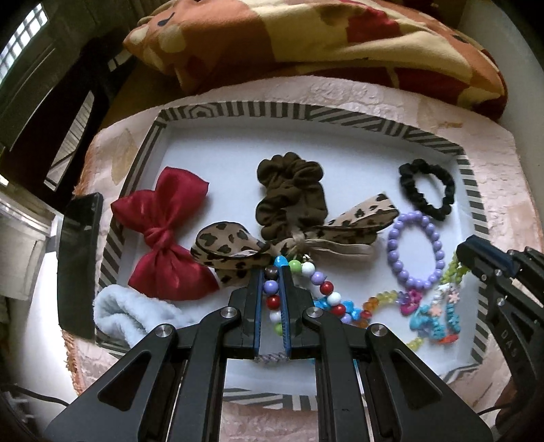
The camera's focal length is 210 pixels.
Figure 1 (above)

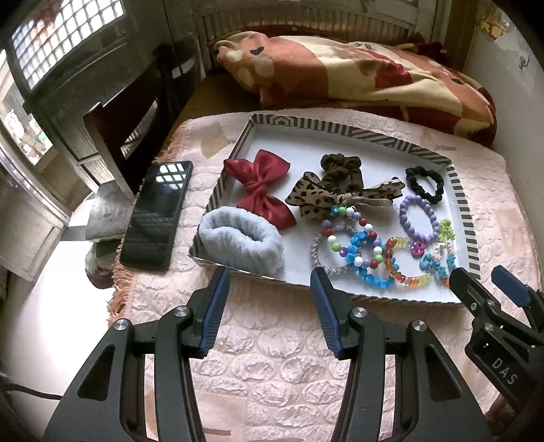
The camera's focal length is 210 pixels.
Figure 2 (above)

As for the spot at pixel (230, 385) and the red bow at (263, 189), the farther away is the red bow at (263, 189).
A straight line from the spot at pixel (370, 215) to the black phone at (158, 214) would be 0.260 meters long.
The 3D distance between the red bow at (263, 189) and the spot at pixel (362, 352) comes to 0.196 meters.
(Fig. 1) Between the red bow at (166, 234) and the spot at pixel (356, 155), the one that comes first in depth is the red bow at (166, 234).
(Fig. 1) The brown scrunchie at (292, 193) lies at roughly 0.141 meters from the camera.
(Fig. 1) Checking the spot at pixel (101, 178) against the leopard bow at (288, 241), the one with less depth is the leopard bow at (288, 241).
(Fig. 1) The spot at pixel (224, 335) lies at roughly 0.067 meters from the camera.
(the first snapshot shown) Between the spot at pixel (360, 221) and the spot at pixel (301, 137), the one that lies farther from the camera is the spot at pixel (301, 137).
